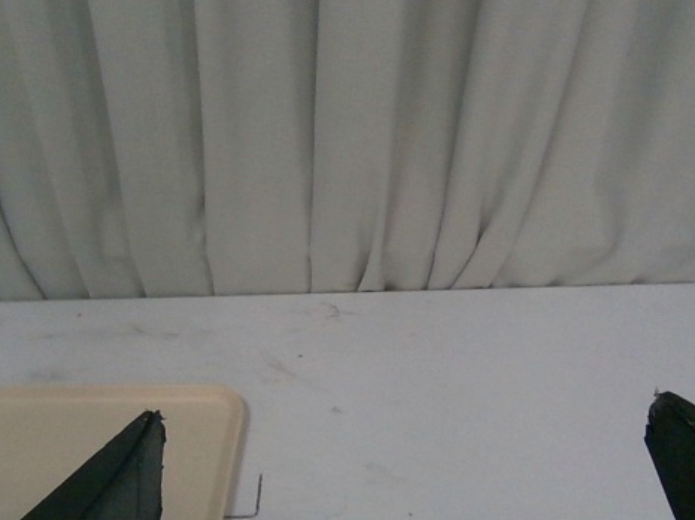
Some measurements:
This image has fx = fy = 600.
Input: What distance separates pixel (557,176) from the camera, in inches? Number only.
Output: 22.3
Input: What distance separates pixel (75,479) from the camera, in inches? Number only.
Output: 3.0
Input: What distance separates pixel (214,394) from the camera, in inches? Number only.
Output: 19.2
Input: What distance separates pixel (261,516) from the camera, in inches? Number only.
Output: 15.2
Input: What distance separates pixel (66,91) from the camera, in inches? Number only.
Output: 18.8
